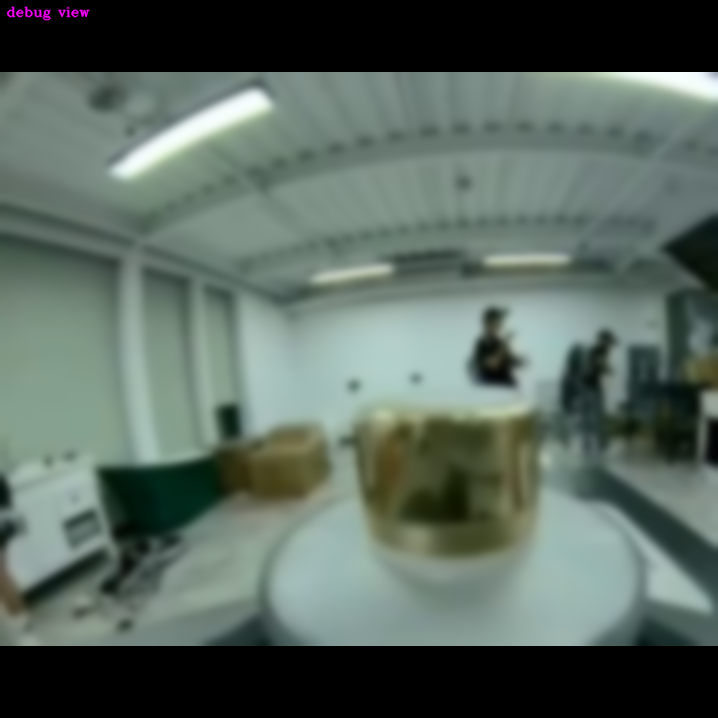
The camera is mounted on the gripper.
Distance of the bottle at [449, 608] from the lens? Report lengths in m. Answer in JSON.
{"value_m": 0.05}

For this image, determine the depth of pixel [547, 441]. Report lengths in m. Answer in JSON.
{"value_m": 3.77}

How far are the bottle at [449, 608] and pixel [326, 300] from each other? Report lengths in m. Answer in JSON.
{"value_m": 5.38}

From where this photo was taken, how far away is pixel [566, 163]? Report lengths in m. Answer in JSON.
{"value_m": 2.32}

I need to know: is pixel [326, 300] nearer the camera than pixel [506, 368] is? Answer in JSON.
{"value": false}

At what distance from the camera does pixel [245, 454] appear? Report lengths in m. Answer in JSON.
{"value_m": 3.28}

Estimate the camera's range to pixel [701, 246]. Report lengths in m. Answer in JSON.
{"value_m": 2.48}

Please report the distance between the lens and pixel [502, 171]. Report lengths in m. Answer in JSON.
{"value_m": 2.61}

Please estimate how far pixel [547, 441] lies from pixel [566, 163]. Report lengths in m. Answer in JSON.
{"value_m": 3.33}

